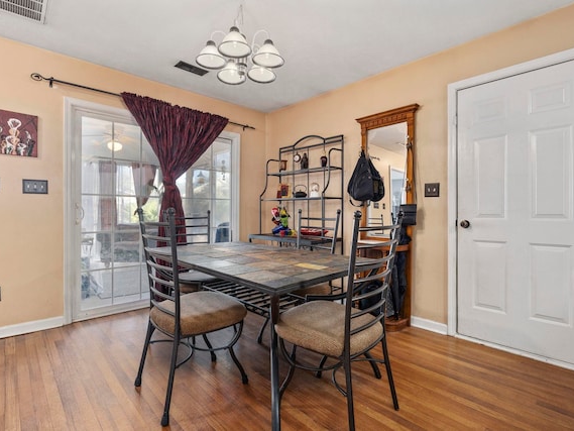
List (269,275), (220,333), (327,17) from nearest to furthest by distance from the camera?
(269,275)
(327,17)
(220,333)

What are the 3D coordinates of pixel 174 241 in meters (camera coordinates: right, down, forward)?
(-0.58, 0.14, 1.56)

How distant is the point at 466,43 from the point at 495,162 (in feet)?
3.39

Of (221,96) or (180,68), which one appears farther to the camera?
(221,96)

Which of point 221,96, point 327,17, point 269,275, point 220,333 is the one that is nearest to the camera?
point 269,275

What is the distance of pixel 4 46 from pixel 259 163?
109 inches

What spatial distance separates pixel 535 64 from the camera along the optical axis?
2182mm

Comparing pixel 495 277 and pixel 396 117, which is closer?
pixel 495 277

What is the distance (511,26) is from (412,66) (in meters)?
0.77

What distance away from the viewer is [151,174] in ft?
11.1

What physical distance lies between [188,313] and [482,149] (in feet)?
8.22

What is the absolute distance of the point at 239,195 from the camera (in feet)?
13.5

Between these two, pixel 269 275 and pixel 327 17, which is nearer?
pixel 269 275

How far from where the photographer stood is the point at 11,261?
257cm

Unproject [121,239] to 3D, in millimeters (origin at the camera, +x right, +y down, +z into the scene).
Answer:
(-1742, 255, 3185)

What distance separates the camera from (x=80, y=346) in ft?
7.66

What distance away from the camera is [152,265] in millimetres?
1752

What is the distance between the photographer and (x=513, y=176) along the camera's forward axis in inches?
89.9

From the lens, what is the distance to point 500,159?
2347 mm

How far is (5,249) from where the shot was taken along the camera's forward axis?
2540 millimetres

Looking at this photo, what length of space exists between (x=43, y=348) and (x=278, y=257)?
1.97 metres

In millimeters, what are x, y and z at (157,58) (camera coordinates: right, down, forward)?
(-1203, -1467, 2816)

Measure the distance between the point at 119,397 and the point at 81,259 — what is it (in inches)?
68.9
